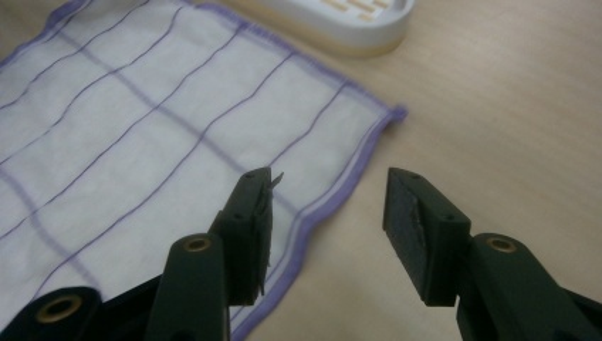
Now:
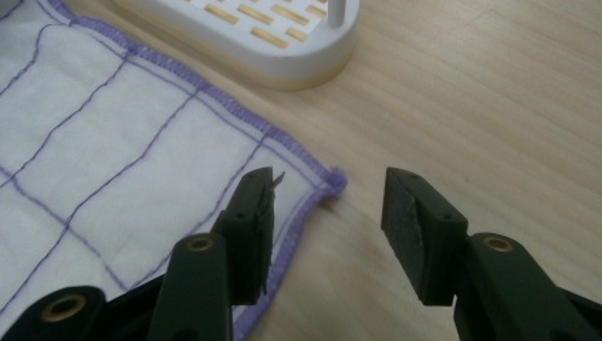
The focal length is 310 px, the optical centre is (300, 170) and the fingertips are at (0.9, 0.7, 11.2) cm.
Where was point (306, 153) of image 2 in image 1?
[374, 97]
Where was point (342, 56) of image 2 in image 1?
[400, 33]
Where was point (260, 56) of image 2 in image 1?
[345, 25]
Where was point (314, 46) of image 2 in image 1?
[383, 22]
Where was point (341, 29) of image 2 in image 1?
[403, 11]
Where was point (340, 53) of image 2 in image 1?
[399, 30]
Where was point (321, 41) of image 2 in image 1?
[387, 19]
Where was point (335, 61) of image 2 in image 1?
[396, 36]
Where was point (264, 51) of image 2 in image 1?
[346, 23]
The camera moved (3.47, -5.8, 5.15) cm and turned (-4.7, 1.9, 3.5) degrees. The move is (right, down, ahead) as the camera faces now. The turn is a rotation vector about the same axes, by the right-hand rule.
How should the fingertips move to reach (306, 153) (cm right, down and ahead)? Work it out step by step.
Same point in image 1: (374, 97)
Lens distortion: small
Without the rotation = (374, 97) rotated by (4.7, -1.9, -3.5) degrees = (359, 66)
Parallax in y = 66 - 153 = -87 px
Pixels from centre = 66 - 170 = -104 px
Depth = (focal length * move down - pixels from centre * move ahead) / parallax = (310 * (-5.8) - (-104) * 5.15) / (-87) = (-1798 - (-535.6)) / (-87) = -1262.4 / (-87) = 14.5 cm
Right of the camera = (x - centre x) * depth / focal length = (306 - 300) * 14.5 / 310 = 0.3 cm
Down from the camera = (y - centre y) * depth / focal length = (153 - 170) * 14.5 / 310 = -0.8 cm
From the fingertips = (right, down, depth) - fingertips = (0.3, -0.8, 14.5) - (0.9, 0.7, 11.2) = (-0.6, -1.5, 3.3) cm
Between the fingers? no
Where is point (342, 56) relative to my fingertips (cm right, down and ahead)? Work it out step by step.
Same point in image 1: (400, 33)
Lens distortion: small
Without the rotation = (400, 33) rotated by (4.7, -1.9, -3.5) degrees = (383, -3)
Parallax in y = -3 - 56 = -59 px
Pixels from centre = -3 - 170 = -173 px
Depth = (focal length * move down - pixels from centre * move ahead) / parallax = (310 * (-5.8) - (-173) * 5.15) / (-59) = (-1798 - (-890.95)) / (-59) = -907.05 / (-59) = 15.4 cm
Right of the camera = (x - centre x) * depth / focal length = (342 - 300) * 15.4 / 310 = 2.1 cm
Down from the camera = (y - centre y) * depth / focal length = (56 - 170) * 15.4 / 310 = -5.7 cm
From the fingertips = (right, down, depth) - fingertips = (2.1, -5.7, 15.4) - (0.9, 0.7, 11.2) = (1.2, -6.4, 4.2) cm
Between the fingers? no
